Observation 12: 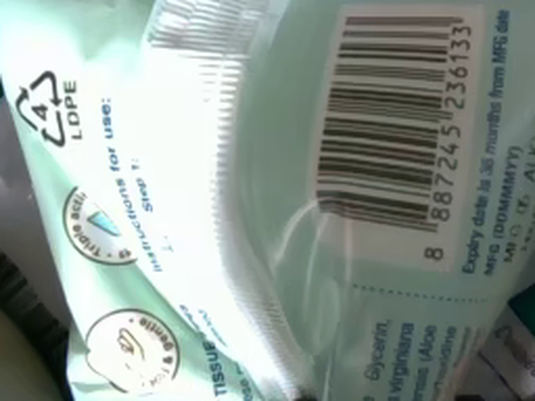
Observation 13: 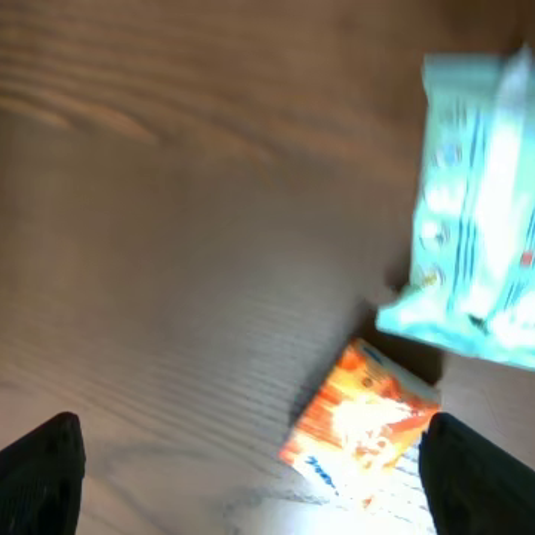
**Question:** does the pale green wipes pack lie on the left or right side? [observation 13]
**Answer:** right

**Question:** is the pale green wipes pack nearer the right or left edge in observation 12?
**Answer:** right

